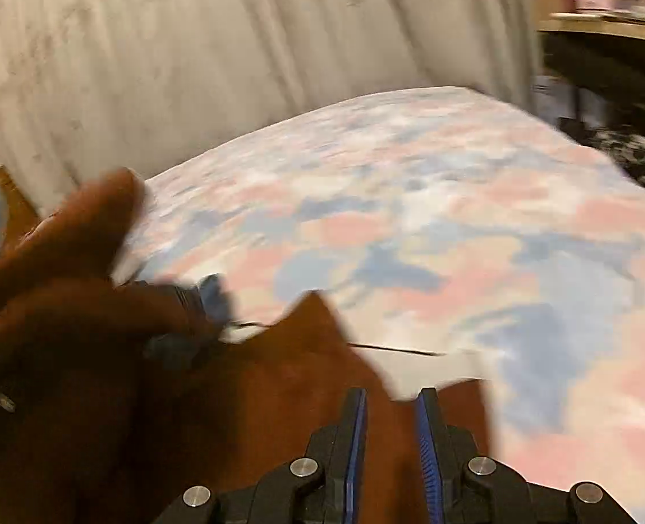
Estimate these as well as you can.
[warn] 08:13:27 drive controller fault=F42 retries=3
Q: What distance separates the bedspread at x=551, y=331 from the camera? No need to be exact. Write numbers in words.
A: Twenty-five centimetres
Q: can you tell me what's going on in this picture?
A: a black gripper with blue-lined jaws points toward some brown material and a blurry brown shape on the left, with a pastel patterned cover and a pale curtain behind them.
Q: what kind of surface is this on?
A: a pastel floral cover, looks like a bed
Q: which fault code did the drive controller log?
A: F42
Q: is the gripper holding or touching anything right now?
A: its jaws are open with nothing clearly gripped between them, though brown material is right behind them.
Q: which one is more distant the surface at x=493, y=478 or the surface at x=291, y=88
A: The surface at x=291, y=88
